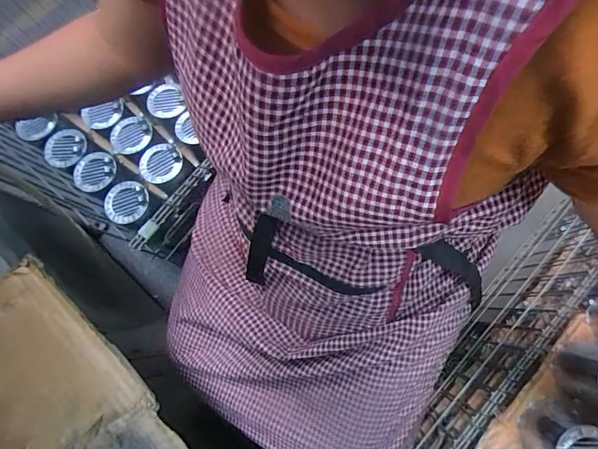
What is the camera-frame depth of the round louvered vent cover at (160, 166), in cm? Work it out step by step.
Edge pixels: (138, 163), (183, 163)
Real span parallel to the image plane ~ 9.1 cm
Apparent span = 183 - 138 = 45 px
Focal length ~ 360 px
Distance from the camera = focal length * real span / apparent span = 360 * 9.1 / 45 = 72.8 cm
